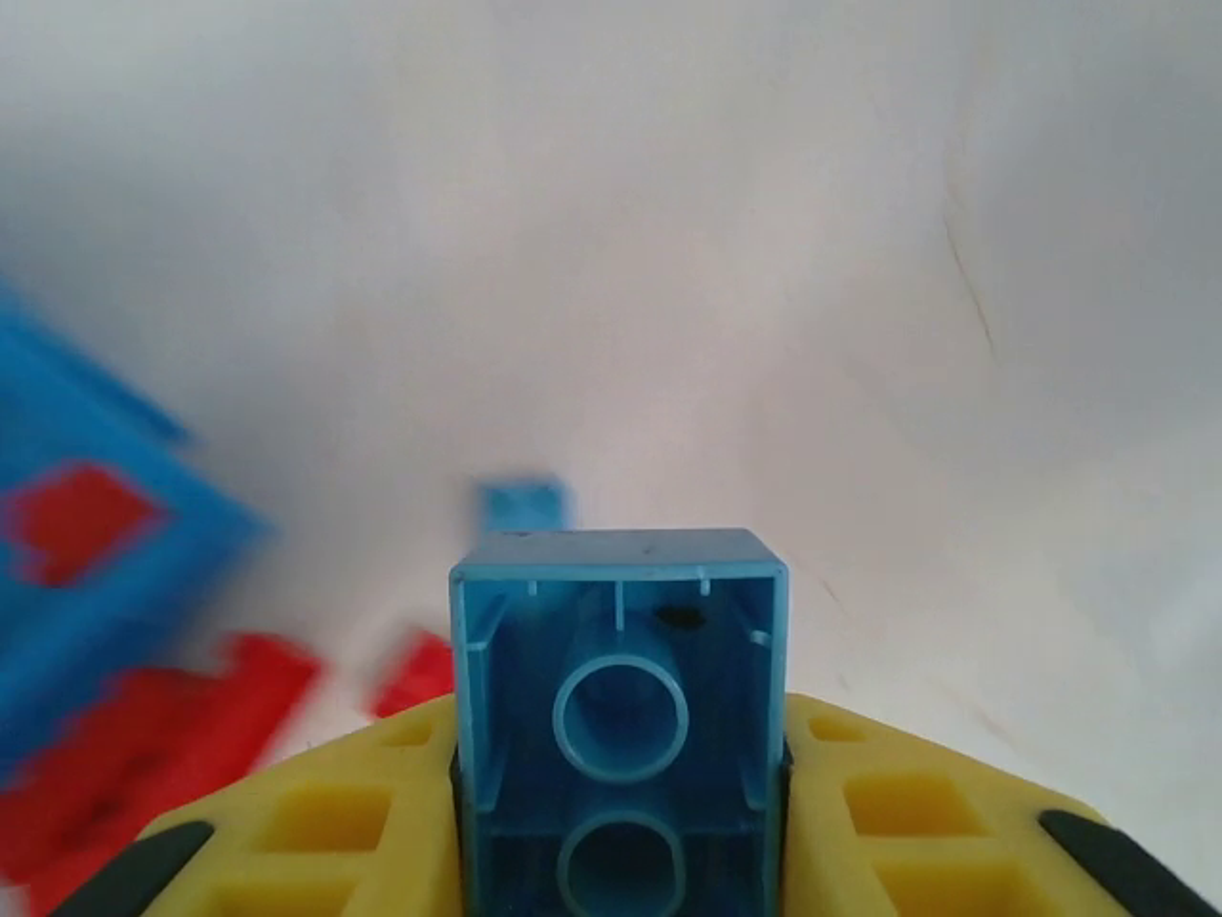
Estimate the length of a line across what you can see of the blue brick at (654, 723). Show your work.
True size ≈ 3.2 cm
Opposite edges: (461, 723), (781, 723)
Size in pixels = 781 - 461 = 320 px
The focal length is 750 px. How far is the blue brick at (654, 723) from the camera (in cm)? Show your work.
Depth = focal length × true size / size in pixels = 750 × 3.2 / 320 = 7.5 cm
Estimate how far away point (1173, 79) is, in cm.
36.3
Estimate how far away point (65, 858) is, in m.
0.214
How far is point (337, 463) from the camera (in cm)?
28.3
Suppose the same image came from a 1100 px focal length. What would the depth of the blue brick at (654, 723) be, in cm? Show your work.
Depth = focal length × true size / size in pixels = 1100 × 3.2 / 320 = 11.0 cm
